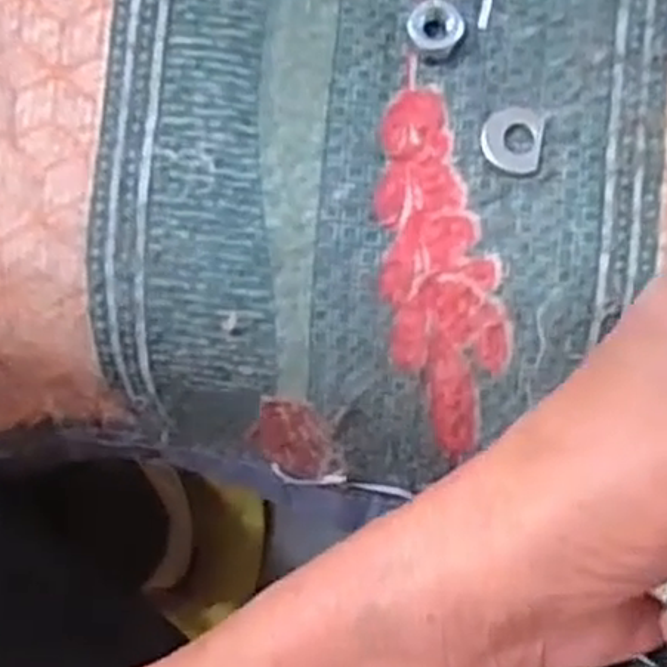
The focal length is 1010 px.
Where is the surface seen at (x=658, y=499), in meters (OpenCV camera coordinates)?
(0.063, 0.032, 0.190)

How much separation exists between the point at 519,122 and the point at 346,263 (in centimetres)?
5.6

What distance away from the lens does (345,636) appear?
0.205 meters

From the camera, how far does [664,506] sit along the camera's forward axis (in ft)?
0.622

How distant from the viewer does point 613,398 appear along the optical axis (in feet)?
0.659

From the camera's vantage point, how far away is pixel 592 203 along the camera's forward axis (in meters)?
0.255

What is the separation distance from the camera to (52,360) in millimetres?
274

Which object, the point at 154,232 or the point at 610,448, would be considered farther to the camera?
the point at 154,232

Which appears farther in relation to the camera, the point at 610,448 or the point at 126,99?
the point at 126,99

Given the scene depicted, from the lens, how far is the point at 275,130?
0.261 meters

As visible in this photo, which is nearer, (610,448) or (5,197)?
(610,448)

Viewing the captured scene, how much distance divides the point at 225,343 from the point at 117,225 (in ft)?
0.128

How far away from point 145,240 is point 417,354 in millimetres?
74

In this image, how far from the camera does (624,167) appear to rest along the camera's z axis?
10.10 inches

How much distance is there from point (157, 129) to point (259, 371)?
2.56 inches

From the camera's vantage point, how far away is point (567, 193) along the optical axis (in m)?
0.256

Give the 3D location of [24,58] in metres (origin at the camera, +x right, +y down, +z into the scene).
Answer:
(-0.077, -0.068, 0.266)

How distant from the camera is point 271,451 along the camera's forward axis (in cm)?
29.2

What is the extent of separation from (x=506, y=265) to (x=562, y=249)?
1.5 cm

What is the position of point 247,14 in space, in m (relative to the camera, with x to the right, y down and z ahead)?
(-0.021, -0.079, 0.265)

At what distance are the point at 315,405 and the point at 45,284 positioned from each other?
2.94 inches
